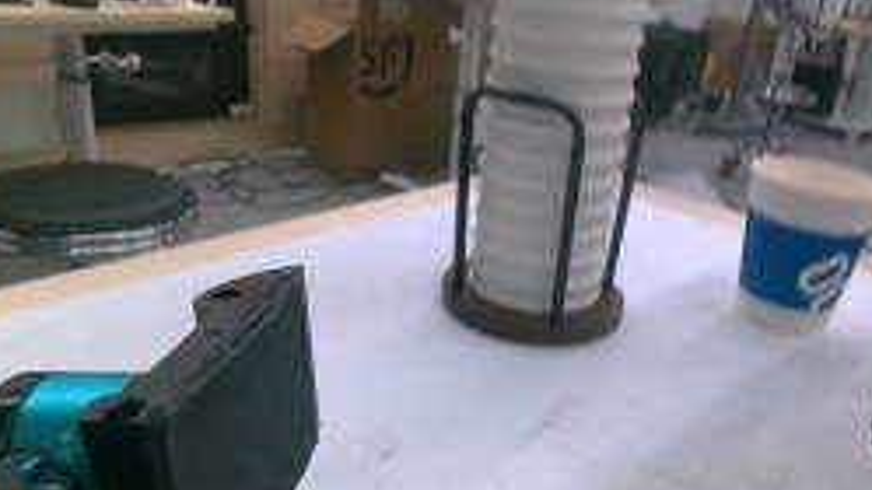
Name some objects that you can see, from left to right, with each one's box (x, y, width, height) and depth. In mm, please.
1. black metal cup holder: [441, 88, 203, 258]; 409 mm
2. cardboard box: [704, 18, 73, 73]; 4626 mm

